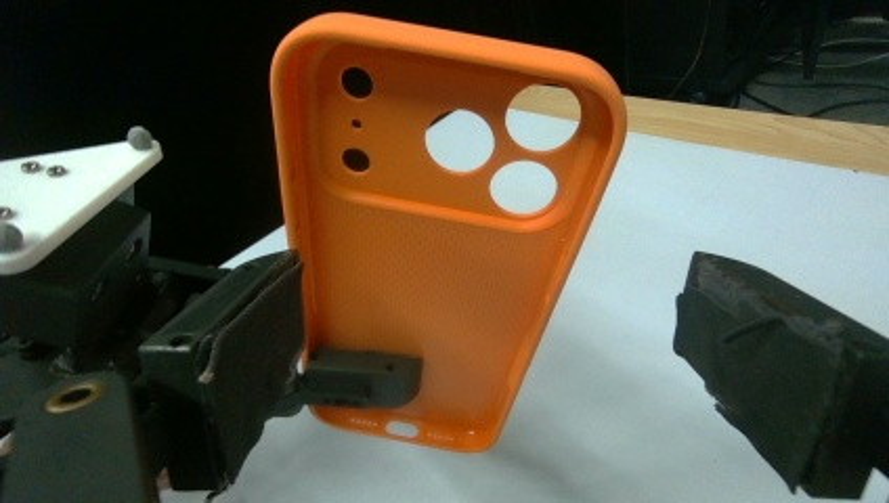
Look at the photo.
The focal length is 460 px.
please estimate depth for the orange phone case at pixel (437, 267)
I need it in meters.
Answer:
0.134m
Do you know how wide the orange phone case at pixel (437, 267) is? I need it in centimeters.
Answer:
7.8cm
